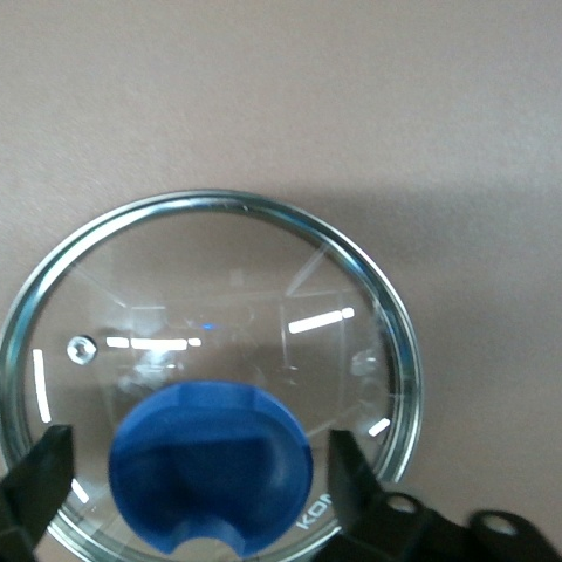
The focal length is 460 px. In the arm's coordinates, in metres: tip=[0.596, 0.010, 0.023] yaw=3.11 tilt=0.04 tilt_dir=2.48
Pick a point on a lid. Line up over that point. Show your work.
Lid: at (193, 286)
Spot straight below the gripper: (201, 457)
Offset right in the picture ≈ -0.002 m
Offset up in the picture ≈ 0.060 m
Picture right, in the arm's axes = (cos(yaw), sin(yaw)) = (cos(3.11), sin(3.11)) = (-1.000, 0.032)
Picture up, in the arm's axes = (-sin(yaw), cos(yaw)) = (-0.032, -1.000)
Move = offset right · picture right + offset up · picture up = -0.002 · (-1.000, 0.032) + 0.060 · (-0.032, -1.000) = (0.000, -0.060) m
Goal = tip + move = (0.596, 0.010) + (0.000, -0.060) = (0.596, -0.050) m
Length of the move = √(0.000² + (-0.060)²) = 0.060 m
Lined up before moving (within 0.02 m)? 0.060 ≥ 0.02, so no
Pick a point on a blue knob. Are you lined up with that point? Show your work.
Blue knob: at (211, 457)
Spot straight below the gripper: (201, 457)
Offset right in the picture ≈ 0.004 m
Offset up in the picture ≈ 0.016 m
Picture right, in the arm's axes = (cos(yaw), sin(yaw)) = (cos(3.11), sin(3.11)) = (-1.000, 0.032)
Picture up, in the arm's axes = (-sin(yaw), cos(yaw)) = (-0.032, -1.000)
Move = offset right · picture right + offset up · picture up = 0.004 · (-1.000, 0.032) + 0.016 · (-0.032, -1.000) = (-0.005, -0.016) m
Goal = tip + move = (0.596, 0.010) + (-0.005, -0.016) = (0.591, -0.006) m
Length of the move = √((-0.005)² + (-0.016)²) = 0.017 m
Lined up (within 0.02 m)? 0.017 < 0.02, so yes
